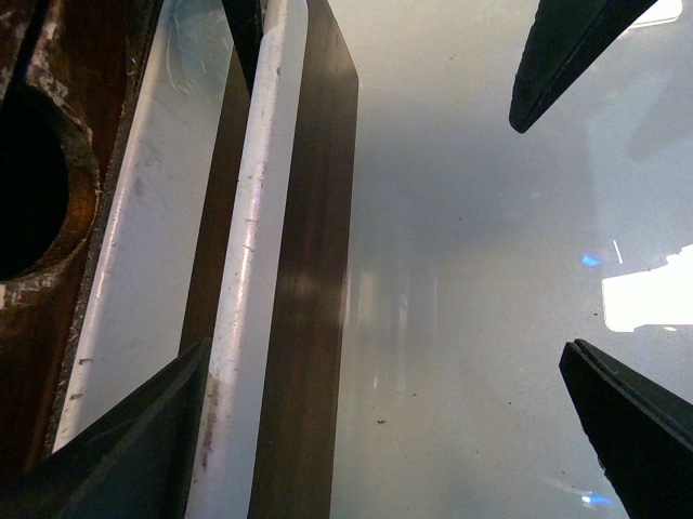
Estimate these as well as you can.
- Which of the handle at (255, 271) and the spot at (121, 402) is at the greater distance from the camera?
- the handle at (255, 271)
- how much further is the spot at (386, 148) than the spot at (289, 27) from the cam
- ~18.0 cm
- please estimate depth for the spot at (196, 49)
- ~12.4 cm
- How far back from the lens is the spot at (495, 422)?
- ~22.8 cm
- Estimate, in the real 3D scene, the distance from the spot at (136, 297) to the handle at (255, 271).
- ~3.0 cm
- camera to the spot at (104, 244) distance pls
- ~9.5 cm
- Is the spot at (136, 297) more than 16 cm from where the picture was taken?
- no
